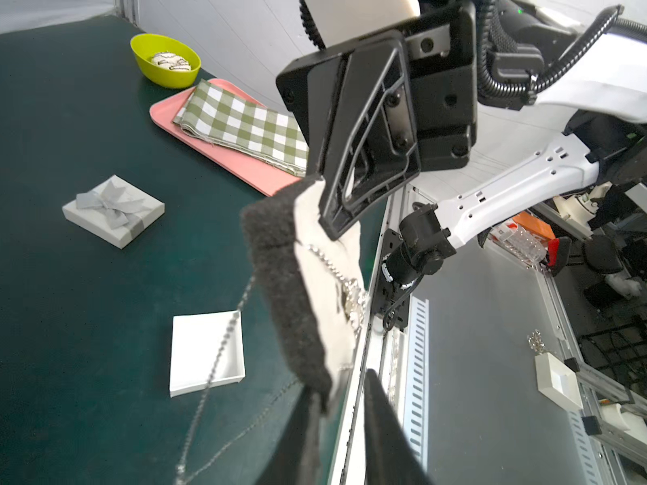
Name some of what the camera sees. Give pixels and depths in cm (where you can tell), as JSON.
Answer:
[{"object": "silver necklace", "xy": [350, 294]}, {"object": "pink tray", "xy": [226, 164], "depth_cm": 49.4}]

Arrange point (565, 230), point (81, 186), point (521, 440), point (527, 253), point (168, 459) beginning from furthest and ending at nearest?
point (565, 230) > point (527, 253) > point (521, 440) > point (81, 186) > point (168, 459)

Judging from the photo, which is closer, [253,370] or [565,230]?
[253,370]

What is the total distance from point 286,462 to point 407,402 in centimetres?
40.1

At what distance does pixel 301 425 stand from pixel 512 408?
572 millimetres

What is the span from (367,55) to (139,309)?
35.2 centimetres

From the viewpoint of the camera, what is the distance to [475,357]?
0.50 metres

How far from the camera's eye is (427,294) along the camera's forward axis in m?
0.53

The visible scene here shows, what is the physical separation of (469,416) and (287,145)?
0.57m

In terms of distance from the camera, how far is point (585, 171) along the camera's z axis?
31.8 centimetres

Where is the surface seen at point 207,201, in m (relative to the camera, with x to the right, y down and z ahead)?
(-0.184, -0.062, 0.449)

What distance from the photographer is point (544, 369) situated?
20.60 inches

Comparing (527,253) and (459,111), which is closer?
(459,111)

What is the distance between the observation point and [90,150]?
416 millimetres

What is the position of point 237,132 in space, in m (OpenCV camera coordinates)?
(-0.170, -0.206, 0.550)

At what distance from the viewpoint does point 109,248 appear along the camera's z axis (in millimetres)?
356

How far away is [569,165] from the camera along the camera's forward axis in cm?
32.8

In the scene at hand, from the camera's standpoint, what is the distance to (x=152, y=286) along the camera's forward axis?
0.35 meters
